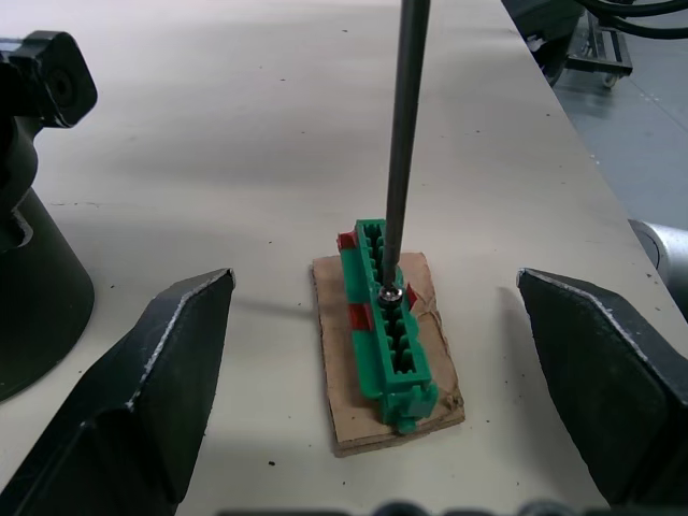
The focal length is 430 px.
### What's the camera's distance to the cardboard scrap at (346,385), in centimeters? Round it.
Roughly 9 cm from the viewpoint.

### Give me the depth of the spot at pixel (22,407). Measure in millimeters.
Depth: 89 mm.

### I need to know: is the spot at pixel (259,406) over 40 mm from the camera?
yes

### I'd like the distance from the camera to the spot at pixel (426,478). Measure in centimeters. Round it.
8 cm or so.

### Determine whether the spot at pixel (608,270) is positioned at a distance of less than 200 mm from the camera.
yes

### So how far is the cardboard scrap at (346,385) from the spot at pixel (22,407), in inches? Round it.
My estimate is 3 in.

